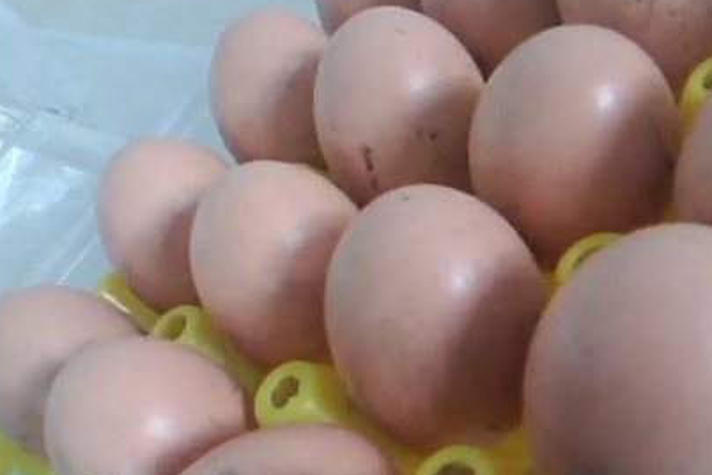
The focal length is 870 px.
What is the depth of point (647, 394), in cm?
10.8
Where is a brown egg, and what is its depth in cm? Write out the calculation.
Pixel: (271, 218)
Opposite edges: (246, 355), (286, 164)
Size in the image = √((286 - 246)² + (355 - 164)²) = 195 px
Real size ≈ 4.1 cm
Distance = focal length · real size / size in the image = 870 · 4.1 / 195 = 18.3 cm
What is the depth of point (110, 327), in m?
0.211
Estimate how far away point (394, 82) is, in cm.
18.8
